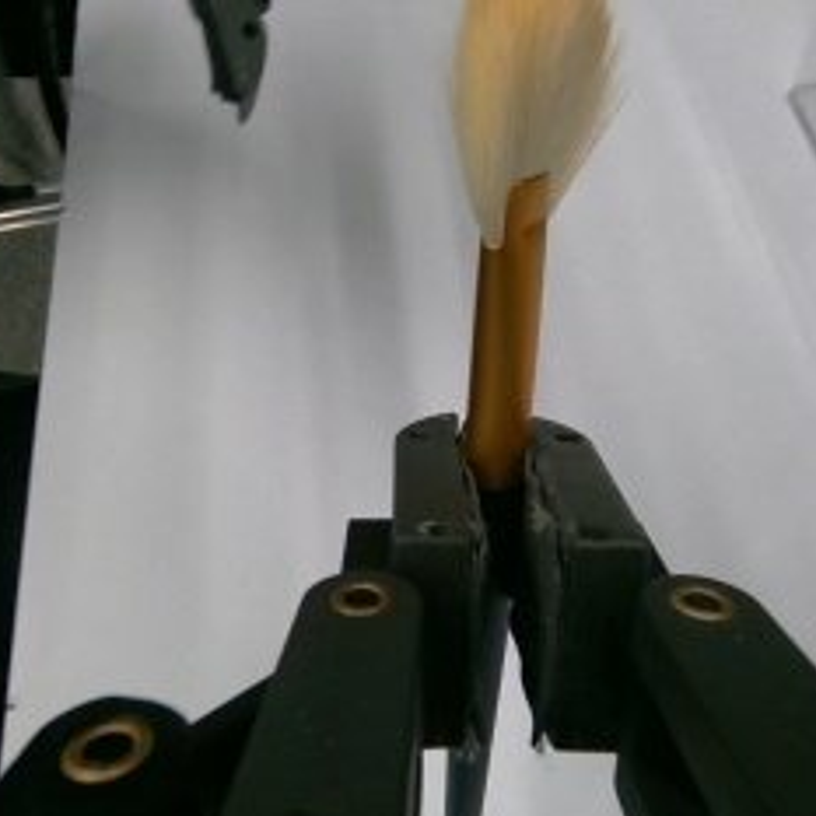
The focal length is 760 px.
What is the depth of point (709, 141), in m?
0.299
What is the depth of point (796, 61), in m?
0.314
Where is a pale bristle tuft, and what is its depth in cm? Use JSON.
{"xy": [537, 54], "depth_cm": 7.8}
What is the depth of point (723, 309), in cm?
26.2
